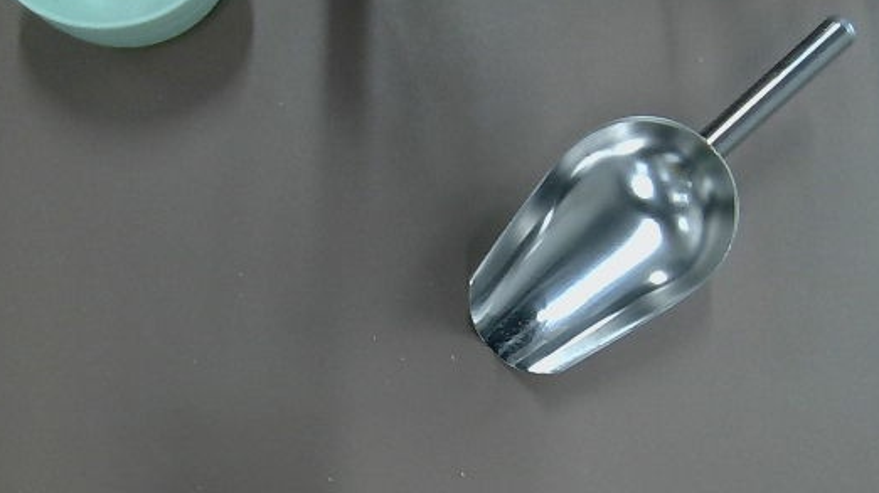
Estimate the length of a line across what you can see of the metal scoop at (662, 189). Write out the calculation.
Physical size ≈ 23.8 cm
Endpoints: (498, 354), (834, 17)
Size in the image = √((834 − 498)² + (354 − 17)²) = 476 px
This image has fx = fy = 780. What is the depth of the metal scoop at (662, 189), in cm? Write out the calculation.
Depth = focal length × physical size / size in the image = 780 × 23.8 / 476 = 39.0 cm
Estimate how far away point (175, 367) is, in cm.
42.4
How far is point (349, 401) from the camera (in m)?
0.421
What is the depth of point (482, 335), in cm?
41.9
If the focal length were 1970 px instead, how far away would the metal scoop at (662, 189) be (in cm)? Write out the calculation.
Depth = focal length × physical size / size in the image = 1970 × 23.8 / 476 = 98.5 cm
